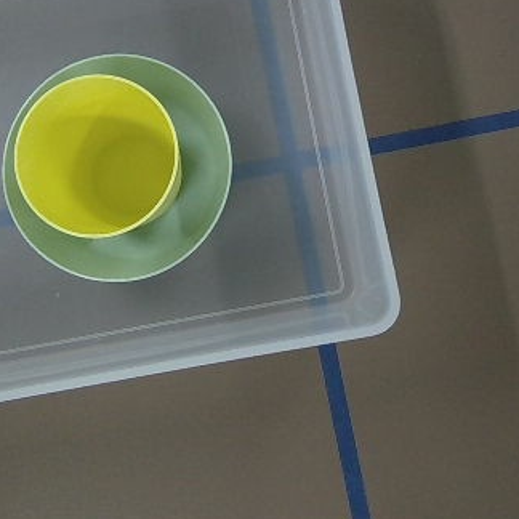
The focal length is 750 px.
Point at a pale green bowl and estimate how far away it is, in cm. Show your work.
Position in the image: (133, 255)
Edge pixels: (117, 55), (117, 281)
Span in the image = 281 - 55 = 226 px
Physical span ≈ 11.8 cm
Distance = focal length × physical span / span in the image = 750 × 11.8 / 226 = 39.2 cm
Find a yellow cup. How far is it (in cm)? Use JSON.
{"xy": [96, 154], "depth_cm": 42.0}
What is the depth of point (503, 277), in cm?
41.9
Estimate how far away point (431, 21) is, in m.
0.436
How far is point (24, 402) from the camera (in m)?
0.415
